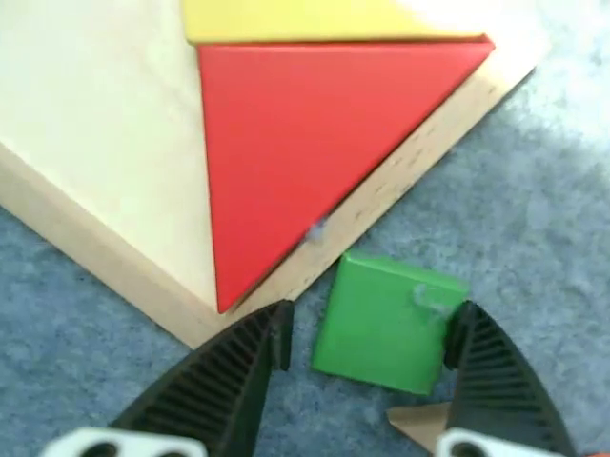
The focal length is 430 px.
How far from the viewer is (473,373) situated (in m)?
0.091

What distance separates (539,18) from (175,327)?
122 millimetres

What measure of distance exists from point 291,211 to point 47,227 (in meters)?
0.065

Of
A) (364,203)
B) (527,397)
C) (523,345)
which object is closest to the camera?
(527,397)

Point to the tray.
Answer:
(87, 143)

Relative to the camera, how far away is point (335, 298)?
0.113 metres

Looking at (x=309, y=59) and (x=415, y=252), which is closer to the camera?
(x=309, y=59)

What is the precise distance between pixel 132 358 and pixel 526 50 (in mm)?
132

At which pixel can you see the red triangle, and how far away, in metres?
[287,143], 0.100 metres

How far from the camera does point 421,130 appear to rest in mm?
100

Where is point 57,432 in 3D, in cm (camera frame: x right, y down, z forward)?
(-8.2, 6.5, 13.7)

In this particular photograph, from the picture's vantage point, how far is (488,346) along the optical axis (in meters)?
0.099

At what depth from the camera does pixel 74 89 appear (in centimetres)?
10.5

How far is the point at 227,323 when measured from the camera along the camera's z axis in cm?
12.0

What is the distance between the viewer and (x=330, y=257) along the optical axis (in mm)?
110

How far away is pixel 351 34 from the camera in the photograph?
9.4cm

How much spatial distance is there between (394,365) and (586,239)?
62 millimetres

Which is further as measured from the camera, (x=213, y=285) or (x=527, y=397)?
(x=213, y=285)

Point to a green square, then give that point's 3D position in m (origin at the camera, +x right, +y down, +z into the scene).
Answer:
(386, 319), at (0.019, 0.024, 0.114)

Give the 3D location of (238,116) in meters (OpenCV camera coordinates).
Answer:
(-0.018, -0.026, 0.099)
